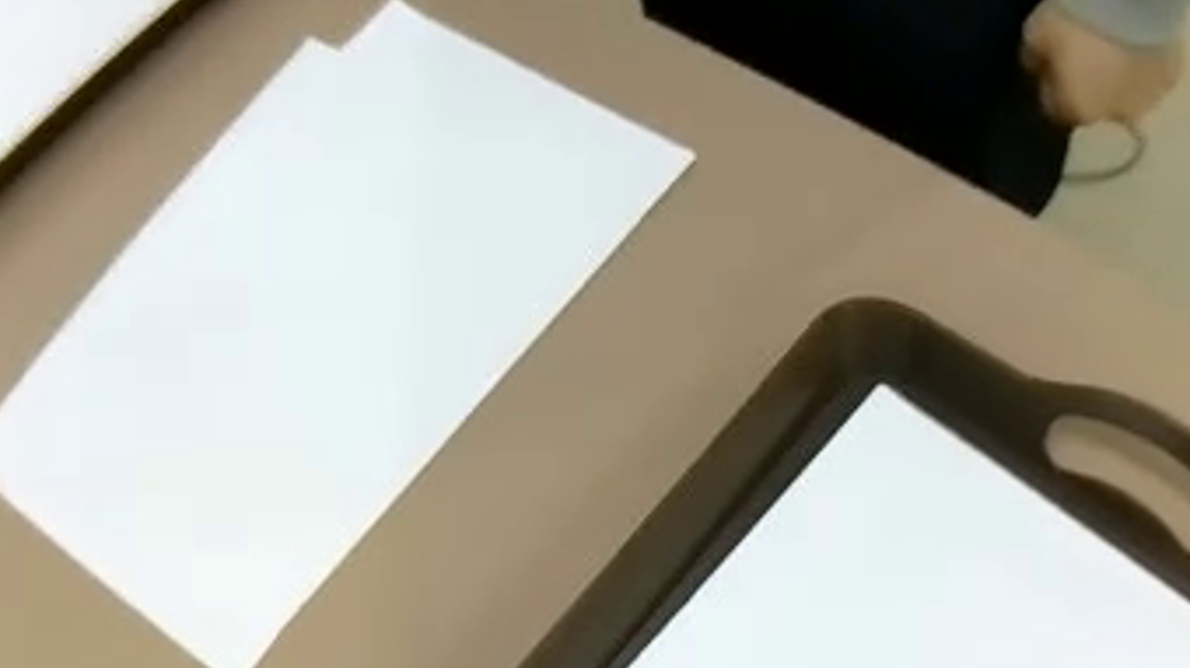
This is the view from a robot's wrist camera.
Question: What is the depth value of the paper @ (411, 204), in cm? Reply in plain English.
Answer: In this image, the depth of the paper @ (411, 204) is roughly 60.7 cm.

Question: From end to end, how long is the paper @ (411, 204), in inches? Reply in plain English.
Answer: Measured along its longest side, the paper @ (411, 204) is about 12.8 in.

